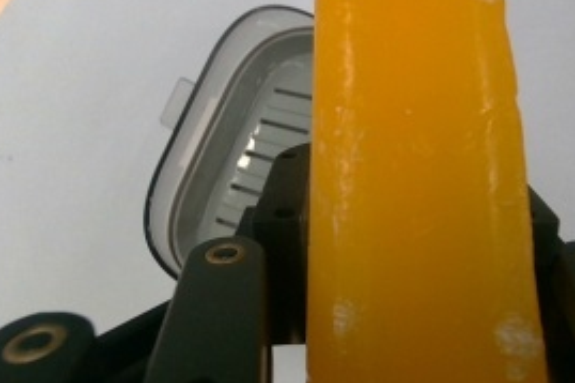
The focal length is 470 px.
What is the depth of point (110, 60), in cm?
25.2
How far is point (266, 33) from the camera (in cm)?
20.4
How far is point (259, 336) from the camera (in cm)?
6.0
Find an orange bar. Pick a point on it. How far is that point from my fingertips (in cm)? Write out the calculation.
Where the fingertips would meet: pixel (396, 203), depth ~ 11.2 cm
Orange bar: pixel (428, 369), depth ~ 6.7 cm
Ahead = object depth - fingertip depth = 6.7 - 11.2 = -4.5 cm
Right of the fingertips ~ 0.1 cm
Down from the fingertips ~ 2.3 cm
Straight-line distance = sqrt(ahead**2 + right**2 + down**2) = sqrt((-4.5)**2 + 0.1**2 + 2.3**2) = 5.1 cm
